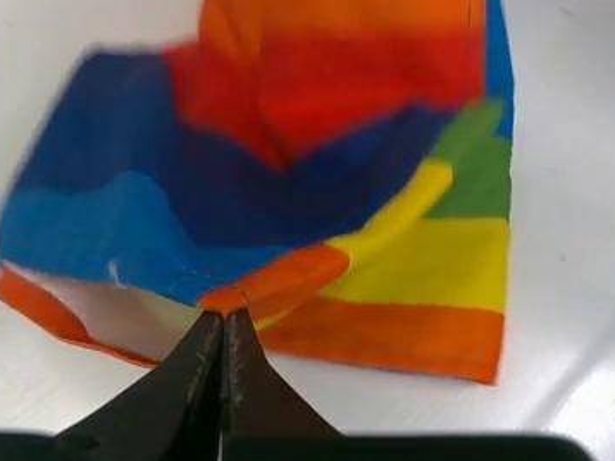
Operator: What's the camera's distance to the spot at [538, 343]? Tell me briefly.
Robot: Estimated at 491 mm.
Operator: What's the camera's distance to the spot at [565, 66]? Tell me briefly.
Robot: Estimated at 591 mm.
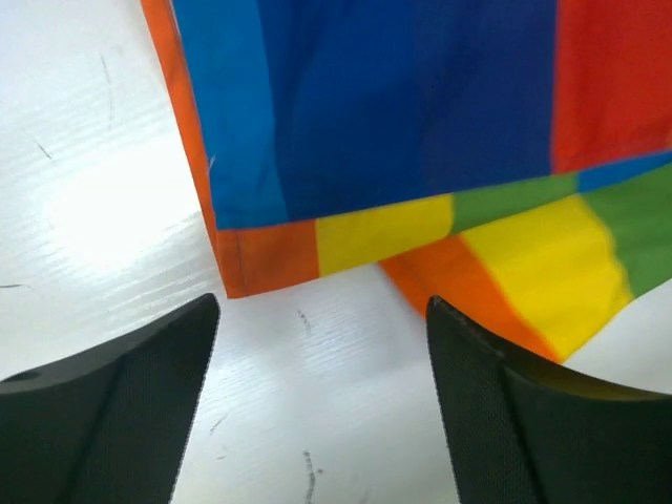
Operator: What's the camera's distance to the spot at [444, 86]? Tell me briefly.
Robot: Estimated at 187 mm.
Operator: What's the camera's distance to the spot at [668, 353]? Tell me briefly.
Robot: Estimated at 273 mm.
